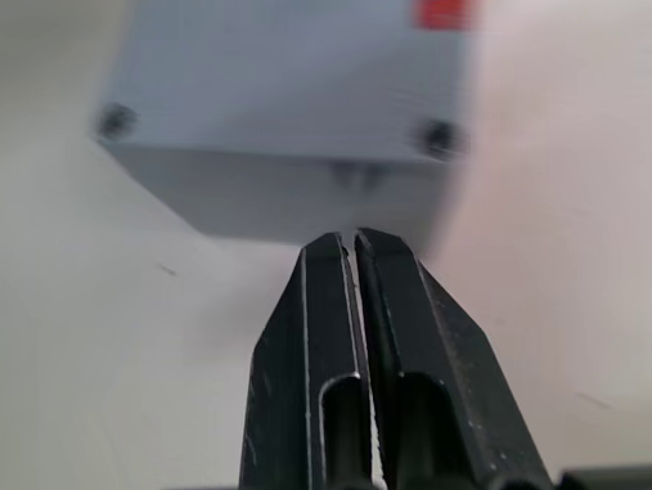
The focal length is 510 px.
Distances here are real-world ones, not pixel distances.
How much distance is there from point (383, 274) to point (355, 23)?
0.04m

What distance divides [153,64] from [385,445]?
7.6 centimetres

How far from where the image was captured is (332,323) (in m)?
0.07

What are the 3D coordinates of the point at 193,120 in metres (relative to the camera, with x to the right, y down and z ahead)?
(-0.024, -0.022, 0.088)

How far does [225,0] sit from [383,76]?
35mm

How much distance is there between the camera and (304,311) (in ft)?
0.25

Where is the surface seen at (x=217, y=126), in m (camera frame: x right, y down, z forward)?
(-0.019, -0.021, 0.087)

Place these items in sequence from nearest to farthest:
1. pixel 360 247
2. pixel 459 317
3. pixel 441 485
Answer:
pixel 441 485, pixel 459 317, pixel 360 247

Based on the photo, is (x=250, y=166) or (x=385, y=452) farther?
(x=250, y=166)

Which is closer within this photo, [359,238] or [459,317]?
[459,317]

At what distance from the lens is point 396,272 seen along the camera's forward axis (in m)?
0.09

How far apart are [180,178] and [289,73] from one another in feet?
0.10

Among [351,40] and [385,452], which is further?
[351,40]

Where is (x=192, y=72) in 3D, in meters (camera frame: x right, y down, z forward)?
(-0.025, -0.032, 0.090)

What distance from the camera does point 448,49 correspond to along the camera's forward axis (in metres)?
0.09

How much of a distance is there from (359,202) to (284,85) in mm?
25

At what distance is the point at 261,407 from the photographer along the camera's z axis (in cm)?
6.3

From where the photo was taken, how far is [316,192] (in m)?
0.09

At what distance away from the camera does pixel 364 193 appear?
9.1cm

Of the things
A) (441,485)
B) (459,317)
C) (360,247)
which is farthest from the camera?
(360,247)

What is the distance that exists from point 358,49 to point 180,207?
0.05 meters

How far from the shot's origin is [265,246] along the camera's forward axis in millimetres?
130

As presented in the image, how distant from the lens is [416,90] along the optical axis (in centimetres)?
8.4
